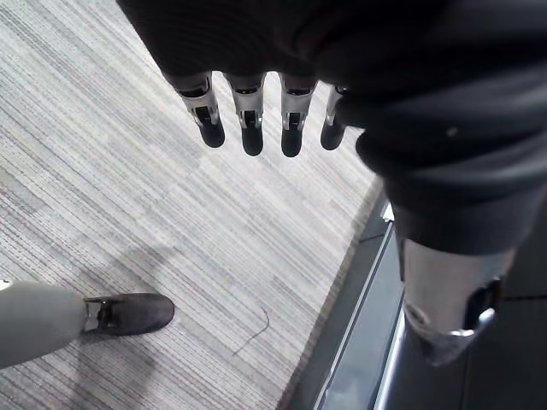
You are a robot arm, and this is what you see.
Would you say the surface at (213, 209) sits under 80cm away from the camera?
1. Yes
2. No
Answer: 1.
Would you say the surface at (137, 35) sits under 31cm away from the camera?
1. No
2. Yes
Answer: 1.
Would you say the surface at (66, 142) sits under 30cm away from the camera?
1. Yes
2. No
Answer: 2.
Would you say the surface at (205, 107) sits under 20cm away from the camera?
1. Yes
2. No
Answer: 1.
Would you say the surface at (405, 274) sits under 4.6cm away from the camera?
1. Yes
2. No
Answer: 2.
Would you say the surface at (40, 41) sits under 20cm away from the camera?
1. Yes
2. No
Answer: 2.
